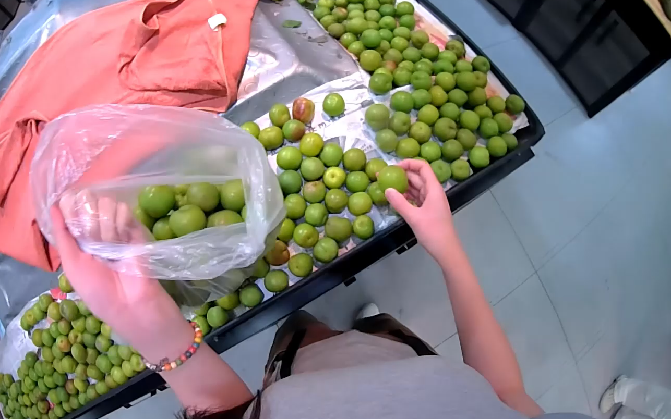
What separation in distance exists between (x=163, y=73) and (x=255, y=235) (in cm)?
36.8

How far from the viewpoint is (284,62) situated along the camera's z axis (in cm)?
49.8

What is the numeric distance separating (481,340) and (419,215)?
17.3 centimetres

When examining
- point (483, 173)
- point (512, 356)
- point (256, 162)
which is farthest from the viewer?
point (483, 173)

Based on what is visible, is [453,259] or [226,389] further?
[453,259]

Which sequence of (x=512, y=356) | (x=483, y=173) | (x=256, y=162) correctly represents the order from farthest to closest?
(x=483, y=173), (x=512, y=356), (x=256, y=162)

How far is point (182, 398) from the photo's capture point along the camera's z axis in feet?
0.792

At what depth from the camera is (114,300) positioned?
0.179 metres

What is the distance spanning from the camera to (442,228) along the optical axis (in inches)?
14.37

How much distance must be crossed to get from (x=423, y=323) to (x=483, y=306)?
1054 mm

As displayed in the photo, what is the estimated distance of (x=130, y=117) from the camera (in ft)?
0.651

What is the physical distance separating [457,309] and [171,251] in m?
0.325

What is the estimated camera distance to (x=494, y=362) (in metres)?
0.329

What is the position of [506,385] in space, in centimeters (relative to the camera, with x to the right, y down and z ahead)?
(21.5, 21.2, 31.5)

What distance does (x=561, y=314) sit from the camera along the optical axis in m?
1.305

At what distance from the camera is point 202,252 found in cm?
22.5

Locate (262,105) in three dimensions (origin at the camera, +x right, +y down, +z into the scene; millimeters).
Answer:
(-120, -175, 507)

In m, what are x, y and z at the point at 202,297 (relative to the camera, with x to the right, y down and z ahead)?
(-0.134, 0.086, 0.295)

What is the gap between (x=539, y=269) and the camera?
137.6 cm

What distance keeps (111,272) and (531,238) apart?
166.1 cm

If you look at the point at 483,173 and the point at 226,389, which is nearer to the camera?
the point at 226,389

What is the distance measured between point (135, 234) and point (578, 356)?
6.343ft
